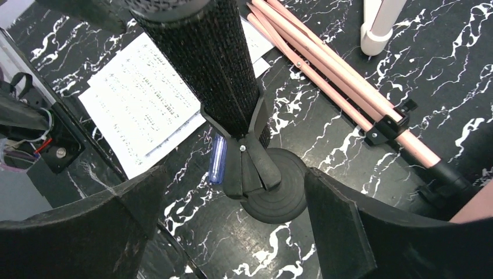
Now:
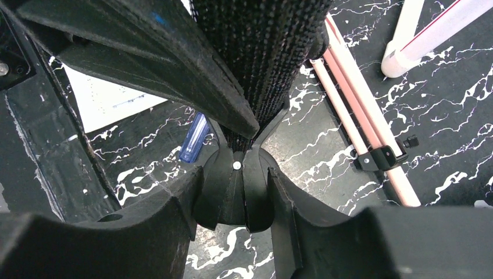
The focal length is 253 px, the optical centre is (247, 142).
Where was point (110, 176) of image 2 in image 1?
[158, 213]
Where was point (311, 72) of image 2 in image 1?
[301, 75]
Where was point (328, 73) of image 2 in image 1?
[316, 71]
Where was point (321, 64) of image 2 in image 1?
[307, 65]
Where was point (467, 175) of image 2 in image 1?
[484, 119]
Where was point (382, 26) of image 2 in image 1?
[352, 15]
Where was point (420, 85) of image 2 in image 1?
[405, 53]
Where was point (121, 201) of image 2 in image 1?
[172, 232]
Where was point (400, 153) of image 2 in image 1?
[400, 118]
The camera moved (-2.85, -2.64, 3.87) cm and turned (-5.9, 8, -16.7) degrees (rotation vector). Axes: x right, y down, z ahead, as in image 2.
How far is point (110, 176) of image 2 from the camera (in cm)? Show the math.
Match in image 1: (158, 213)
Lens distortion: small
Corrected for the turn = (158, 213) rotated by (5.9, -8, 16.7) degrees = (104, 155)
Disparity in y = 155 - 176 = -21 px
Pixels from centre = 155 - 142 = 13 px
Depth = (focal length * move down - pixels from centre * move ahead) / disparity = (253 * (-2.64) - 13 * 3.87) / (-21) = (-667.92 - 50.31) / (-21) = -718.23 / (-21) = 34.2 cm
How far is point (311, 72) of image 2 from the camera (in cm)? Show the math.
Match in image 1: (301, 75)
Lens distortion: small
Corrected for the turn = (301, 75) rotated by (5.9, -8, 16.7) degrees = (287, 62)
Disparity in x = 287 - 311 = -24 px
Pixels from centre = 287 - 247 = 40 px
Depth = (focal length * move right - pixels from centre * move ahead) / disparity = (253 * (-2.85) - 40 * 3.87) / (-24) = (-721.05 - 154.8) / (-24) = -875.85 / (-24) = 36.5 cm
